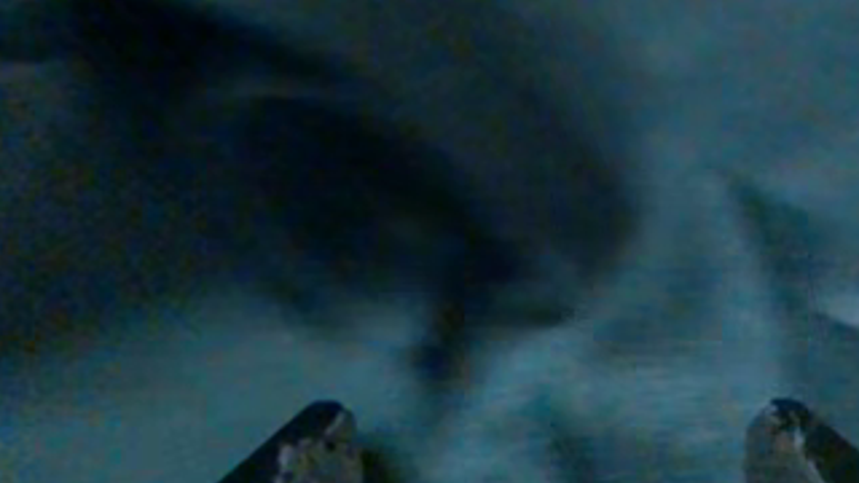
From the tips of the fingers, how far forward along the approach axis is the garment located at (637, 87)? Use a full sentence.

Measured along the approach axis, the fingertips are short of the garment located at (637, 87) by 0.090 meters.

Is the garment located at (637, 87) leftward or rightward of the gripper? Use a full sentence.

With respect to the fingers, the garment located at (637, 87) is located on the right.

